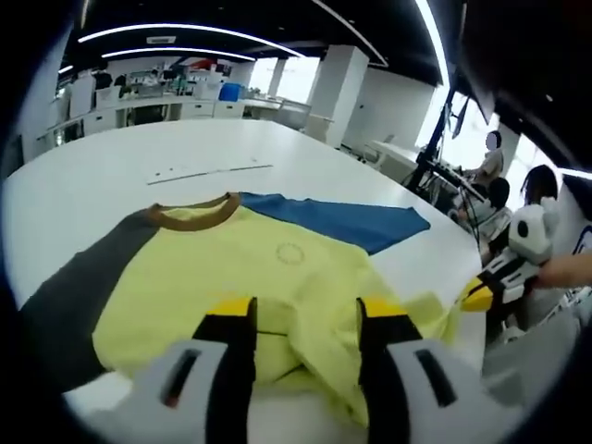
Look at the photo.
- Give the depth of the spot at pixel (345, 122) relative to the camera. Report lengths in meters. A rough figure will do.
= 4.35
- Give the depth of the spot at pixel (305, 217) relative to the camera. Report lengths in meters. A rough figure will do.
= 0.31
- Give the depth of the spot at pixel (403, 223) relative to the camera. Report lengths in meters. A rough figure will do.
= 0.40
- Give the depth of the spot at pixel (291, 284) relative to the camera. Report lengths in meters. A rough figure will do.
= 0.20
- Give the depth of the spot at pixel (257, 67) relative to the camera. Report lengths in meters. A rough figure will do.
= 5.73
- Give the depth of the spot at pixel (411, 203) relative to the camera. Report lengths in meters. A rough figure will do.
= 0.54
